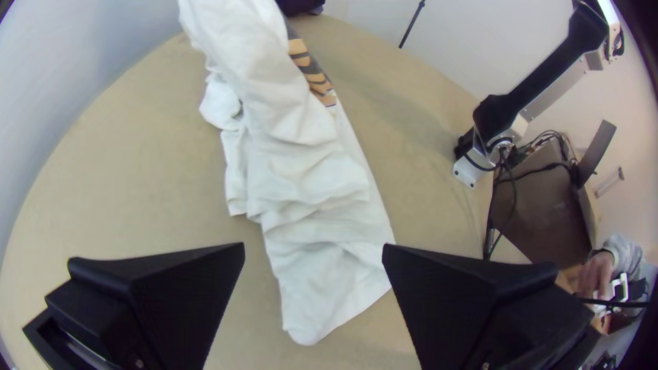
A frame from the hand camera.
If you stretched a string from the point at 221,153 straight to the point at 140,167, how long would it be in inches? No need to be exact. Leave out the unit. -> 5
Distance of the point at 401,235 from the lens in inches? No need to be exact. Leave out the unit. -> 12
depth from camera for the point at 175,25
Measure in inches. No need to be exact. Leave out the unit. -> 19
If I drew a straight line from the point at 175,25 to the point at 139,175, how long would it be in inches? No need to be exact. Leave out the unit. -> 21
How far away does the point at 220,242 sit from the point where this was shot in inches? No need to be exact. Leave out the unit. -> 10
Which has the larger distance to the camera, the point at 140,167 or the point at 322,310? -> point at 140,167
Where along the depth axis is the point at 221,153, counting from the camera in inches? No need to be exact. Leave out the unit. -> 12
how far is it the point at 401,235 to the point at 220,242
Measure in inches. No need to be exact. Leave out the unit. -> 9
